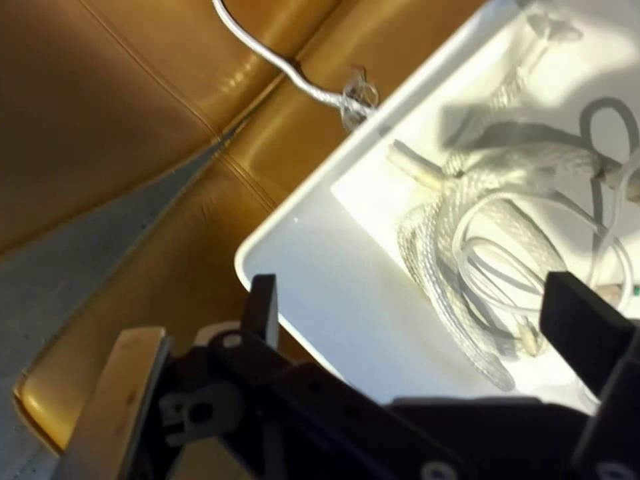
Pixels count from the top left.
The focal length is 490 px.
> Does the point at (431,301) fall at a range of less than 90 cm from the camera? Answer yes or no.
yes
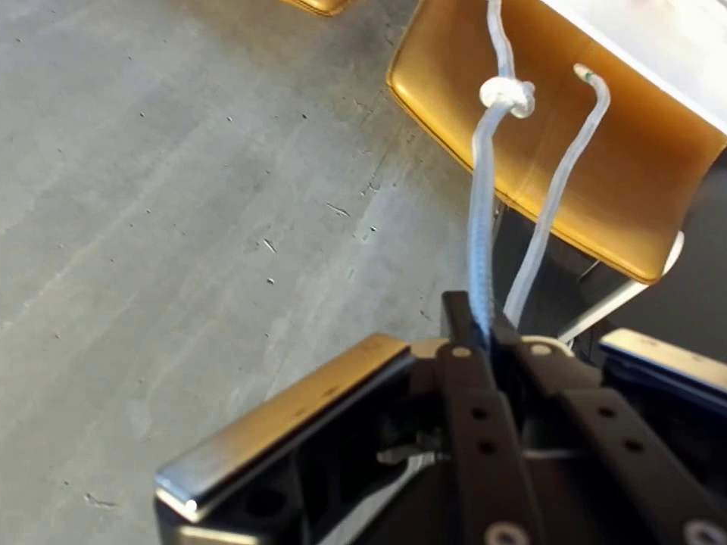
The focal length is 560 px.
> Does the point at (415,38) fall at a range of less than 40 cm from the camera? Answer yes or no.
no
